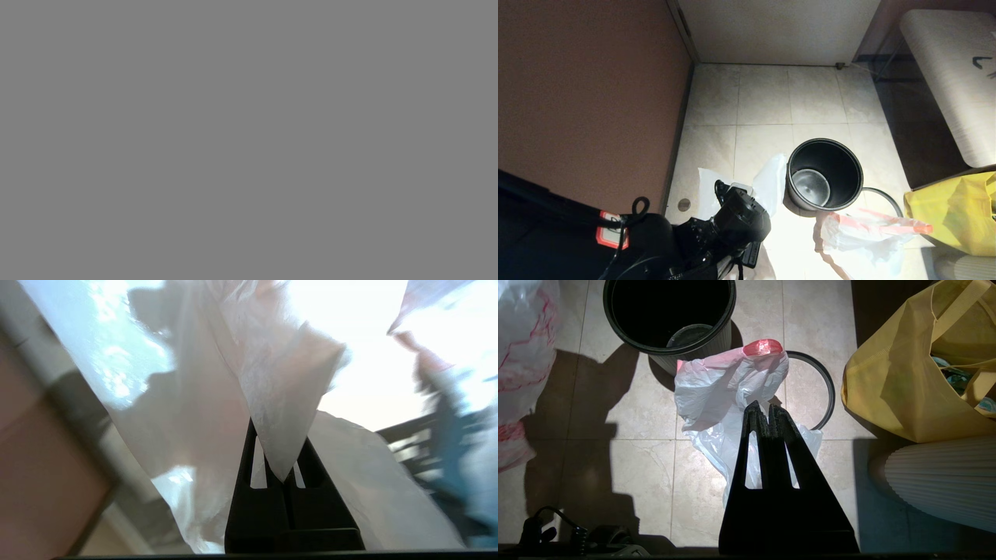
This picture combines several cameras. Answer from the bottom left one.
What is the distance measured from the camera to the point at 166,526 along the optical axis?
2.339 feet
